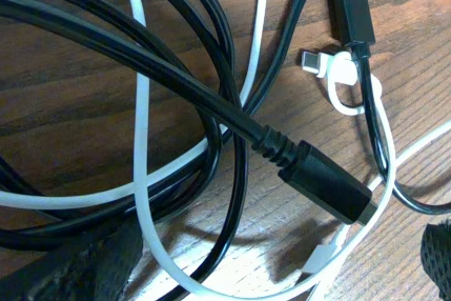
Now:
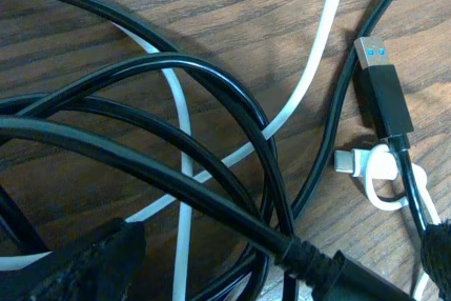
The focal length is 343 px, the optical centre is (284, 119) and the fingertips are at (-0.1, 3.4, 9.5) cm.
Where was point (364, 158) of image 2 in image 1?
[328, 62]
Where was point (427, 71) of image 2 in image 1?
out of view
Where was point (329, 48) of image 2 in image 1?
out of view
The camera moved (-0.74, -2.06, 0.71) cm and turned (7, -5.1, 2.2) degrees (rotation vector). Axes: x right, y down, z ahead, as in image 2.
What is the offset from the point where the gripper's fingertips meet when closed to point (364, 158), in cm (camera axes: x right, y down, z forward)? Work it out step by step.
Match in image 1: (328, 62)
Lens distortion: small
Without the rotation = (328, 62) rotated by (-7, 5.1, -2.2) degrees = (357, 102)
Disparity in y = 102 − 158 = -56 px
Pixels from centre = 102 − 119 = -17 px
Depth = (focal length × move down − pixels from centre × move ahead) / disparity = (343 × (-2.06) − (-17) × 0.71) / (-56) = (-706.58 − (-12.07)) / (-56) = -694.51 / (-56) = 12.4 cm
Right of the camera = (x − centre x) × depth / focal length = (364 − 284) × 12.4 / 343 = 2.9 cm
Down from the camera = (y − centre y) × depth / focal length = (158 − 119) × 12.4 / 343 = 1.4 cm
Offset = (right, down, depth) − fingertips = (2.9, 1.4, 12.4) − (-0.1, 3.4, 9.5) = (3.0, -2.0, 2.9) cm
Would the fingertips close on that exact spot? no
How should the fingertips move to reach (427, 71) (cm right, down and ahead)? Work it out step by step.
Match in image 1: out of view, so can't triangulate
Depth ≈ 15.2 cm
Right of the camera = (x − centre x) × depth / focal length = (427 − 284) × 15.2 / 343 = 6.3 cm
Down from the camera = (y − centre y) × depth / focal length = (71 − 119) × 15.2 / 343 = -2.1 cm
Offset = (right, down, depth) − fingertips = (6.3, -2.1, 15.2) − (-0.1, 3.4, 9.5) = (6.4, -5.5, 5.7) cm
Would the fingertips close on that exact spot? no
